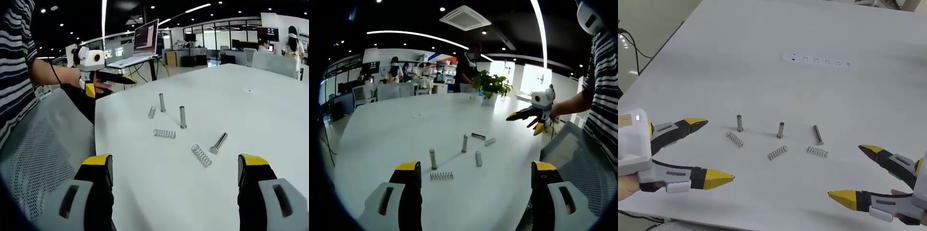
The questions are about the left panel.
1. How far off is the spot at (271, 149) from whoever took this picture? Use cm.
16.9
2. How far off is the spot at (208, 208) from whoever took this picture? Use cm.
12.7
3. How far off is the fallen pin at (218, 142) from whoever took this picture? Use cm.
23.7
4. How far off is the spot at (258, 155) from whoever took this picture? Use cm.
17.3
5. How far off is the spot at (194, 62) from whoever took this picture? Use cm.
423.4
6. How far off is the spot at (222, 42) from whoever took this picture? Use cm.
395.7
